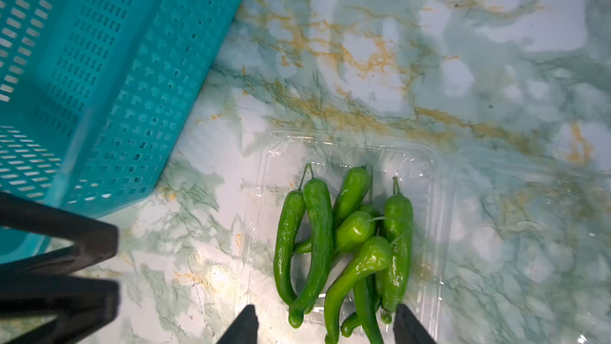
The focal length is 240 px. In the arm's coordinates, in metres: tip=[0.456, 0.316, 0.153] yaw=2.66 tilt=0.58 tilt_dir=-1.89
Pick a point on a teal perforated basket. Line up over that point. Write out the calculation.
Teal perforated basket: at (68, 78)
Going straight down, the gripper lands at: (331, 262)
Error right in the picture ≈ -0.312 m
Error up in the picture ≈ 0.181 m
Picture right, in the arm's axes = (cos(yaw), sin(yaw)) = (cos(2.66), sin(2.66)) = (-0.886, 0.463)
Picture up, in the arm's axes = (-sin(yaw), cos(yaw)) = (-0.463, -0.886)
Move = error right × picture right + error up × picture up = -0.312 × (-0.886, 0.463) + 0.181 × (-0.463, -0.886) = (0.193, -0.305) m
Goal = tip + move = (0.456, 0.316) + (0.193, -0.305) = (0.649, 0.011) m
Distance to move = √(0.193² + (-0.305)²) = 0.361 m
Lined up to begin with (within 0.02 m)? 0.361 ≥ 0.02, so no
